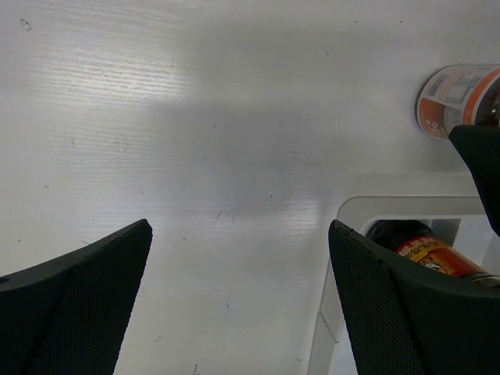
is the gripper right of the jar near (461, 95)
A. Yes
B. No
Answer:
B
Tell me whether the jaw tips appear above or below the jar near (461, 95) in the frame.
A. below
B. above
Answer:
A
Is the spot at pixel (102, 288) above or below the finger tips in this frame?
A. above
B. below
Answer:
B
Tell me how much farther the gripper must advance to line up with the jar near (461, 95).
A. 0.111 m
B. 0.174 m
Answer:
A
